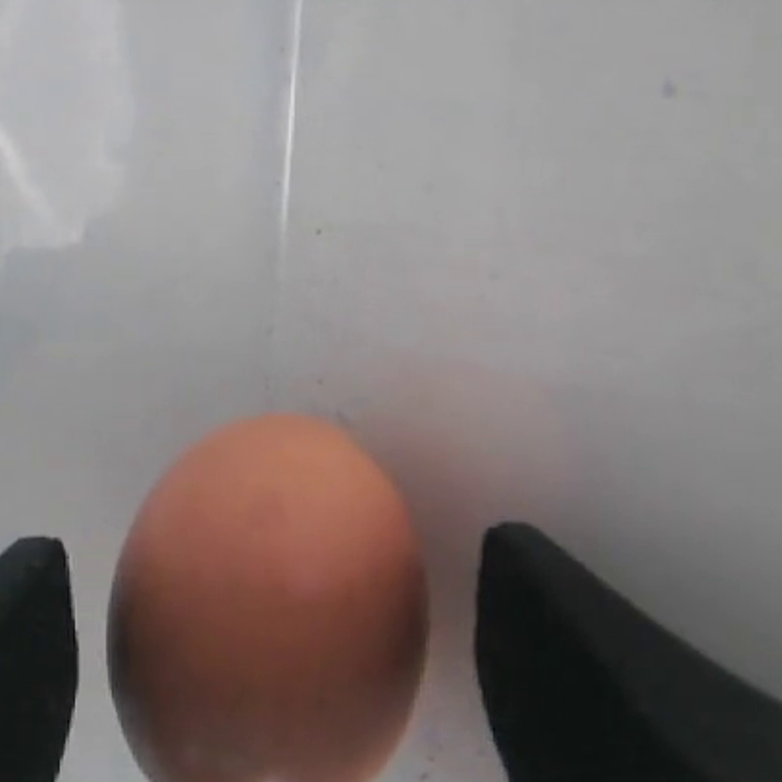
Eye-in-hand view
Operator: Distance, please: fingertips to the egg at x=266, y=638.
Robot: 1.3 centimeters
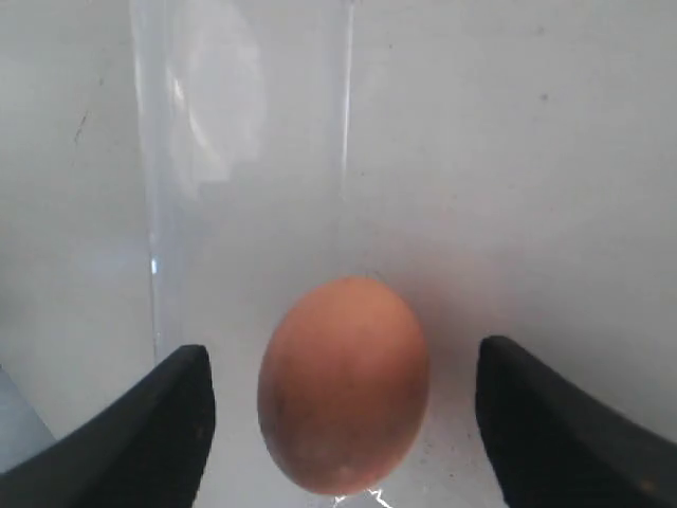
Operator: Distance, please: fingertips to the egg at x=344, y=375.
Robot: 0.9 centimeters
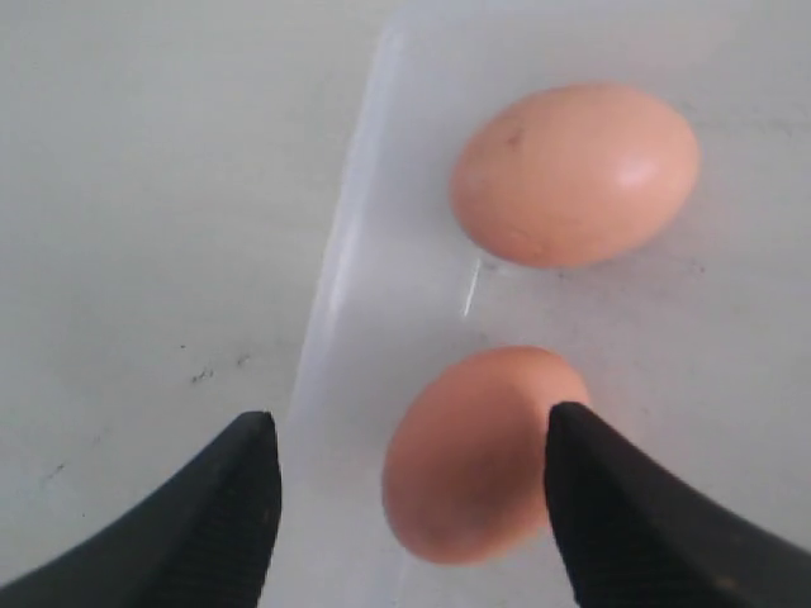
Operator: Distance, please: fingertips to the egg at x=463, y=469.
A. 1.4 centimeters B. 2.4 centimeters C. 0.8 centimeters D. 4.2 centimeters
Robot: B
